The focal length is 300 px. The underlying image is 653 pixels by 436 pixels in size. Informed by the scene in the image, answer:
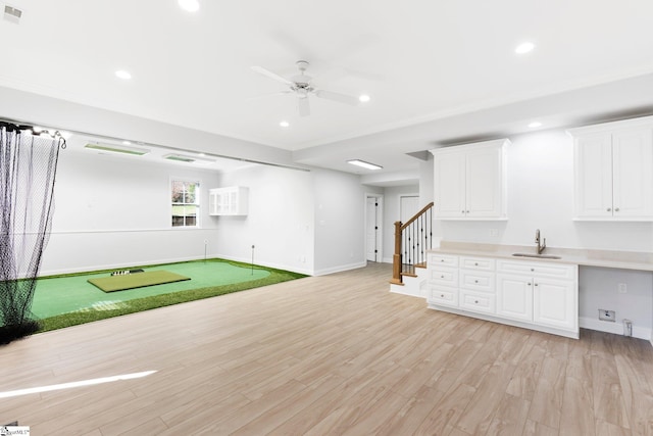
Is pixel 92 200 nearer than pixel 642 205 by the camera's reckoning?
No

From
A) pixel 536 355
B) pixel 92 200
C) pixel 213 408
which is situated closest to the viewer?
pixel 213 408

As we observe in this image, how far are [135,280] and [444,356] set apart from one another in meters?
6.09

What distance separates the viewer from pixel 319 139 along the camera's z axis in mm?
5633

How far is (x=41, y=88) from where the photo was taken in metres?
3.40

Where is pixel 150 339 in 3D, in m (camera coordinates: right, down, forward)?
(-2.04, 1.41, 3.49)

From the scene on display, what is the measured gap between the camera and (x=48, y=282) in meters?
6.08

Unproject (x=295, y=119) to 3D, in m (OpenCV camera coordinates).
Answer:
(-0.47, -1.48, 4.56)

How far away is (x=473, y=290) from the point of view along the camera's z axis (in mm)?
4191

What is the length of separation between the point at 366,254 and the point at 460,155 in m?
5.03

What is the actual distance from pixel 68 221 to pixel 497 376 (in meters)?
8.87

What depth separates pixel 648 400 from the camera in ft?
7.66

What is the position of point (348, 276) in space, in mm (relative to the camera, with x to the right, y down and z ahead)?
(515, 1366, 7066)

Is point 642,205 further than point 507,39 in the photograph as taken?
Yes

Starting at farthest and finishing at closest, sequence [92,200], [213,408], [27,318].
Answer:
1. [92,200]
2. [27,318]
3. [213,408]

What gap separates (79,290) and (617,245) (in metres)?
8.30

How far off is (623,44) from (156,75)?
14.4ft

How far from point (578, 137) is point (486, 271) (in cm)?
194

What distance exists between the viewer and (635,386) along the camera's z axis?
253cm

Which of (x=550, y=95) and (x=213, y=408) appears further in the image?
(x=550, y=95)

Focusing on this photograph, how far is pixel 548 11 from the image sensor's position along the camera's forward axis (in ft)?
7.16

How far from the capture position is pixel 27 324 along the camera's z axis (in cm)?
361

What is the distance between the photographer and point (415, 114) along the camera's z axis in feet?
14.1
